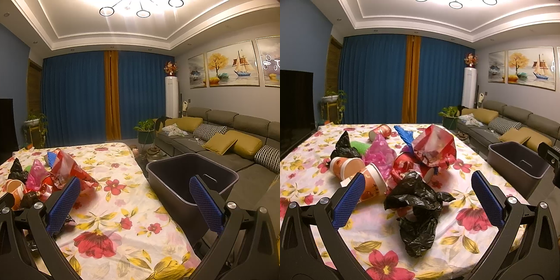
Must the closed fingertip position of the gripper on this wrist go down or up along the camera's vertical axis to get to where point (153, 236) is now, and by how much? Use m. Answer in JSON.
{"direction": "down", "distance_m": 0.153}

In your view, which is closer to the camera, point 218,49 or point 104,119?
point 218,49

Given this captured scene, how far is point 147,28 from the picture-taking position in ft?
6.845

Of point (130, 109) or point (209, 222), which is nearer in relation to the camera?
point (209, 222)

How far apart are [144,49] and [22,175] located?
353.8 cm

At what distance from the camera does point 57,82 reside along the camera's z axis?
256.4cm

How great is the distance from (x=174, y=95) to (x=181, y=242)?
3.346m

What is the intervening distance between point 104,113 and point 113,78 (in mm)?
898

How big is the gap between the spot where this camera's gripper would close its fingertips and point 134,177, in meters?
0.326

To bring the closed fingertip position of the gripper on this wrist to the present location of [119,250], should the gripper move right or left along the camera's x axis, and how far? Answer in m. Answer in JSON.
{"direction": "left", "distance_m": 0.029}

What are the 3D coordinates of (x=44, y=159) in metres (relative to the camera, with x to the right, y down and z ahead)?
(-0.440, 0.091, 0.497)

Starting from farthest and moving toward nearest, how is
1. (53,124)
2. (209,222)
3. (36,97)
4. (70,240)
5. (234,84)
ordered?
1. (53,124)
2. (36,97)
3. (234,84)
4. (70,240)
5. (209,222)

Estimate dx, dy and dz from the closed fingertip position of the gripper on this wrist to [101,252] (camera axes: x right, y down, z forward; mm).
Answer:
(-62, 166, 38)

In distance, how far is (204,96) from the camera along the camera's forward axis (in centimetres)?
253.7

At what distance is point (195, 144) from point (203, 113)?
0.925m

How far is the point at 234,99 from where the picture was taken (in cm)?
177.6

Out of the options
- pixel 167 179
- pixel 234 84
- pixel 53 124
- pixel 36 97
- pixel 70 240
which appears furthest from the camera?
pixel 53 124

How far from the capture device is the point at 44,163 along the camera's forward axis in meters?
0.521

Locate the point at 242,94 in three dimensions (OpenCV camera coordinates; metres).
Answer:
(1.684, -0.738, 1.594)

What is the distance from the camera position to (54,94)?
261.3 cm

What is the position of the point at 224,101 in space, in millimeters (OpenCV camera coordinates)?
(1564, -702, 2026)

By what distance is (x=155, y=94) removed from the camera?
10.978 ft

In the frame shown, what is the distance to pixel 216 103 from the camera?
221.8cm

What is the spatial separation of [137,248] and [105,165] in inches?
14.96

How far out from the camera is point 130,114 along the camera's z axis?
3281 millimetres

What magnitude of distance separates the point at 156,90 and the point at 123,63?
111.7 cm

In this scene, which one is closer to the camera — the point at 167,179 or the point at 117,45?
the point at 167,179
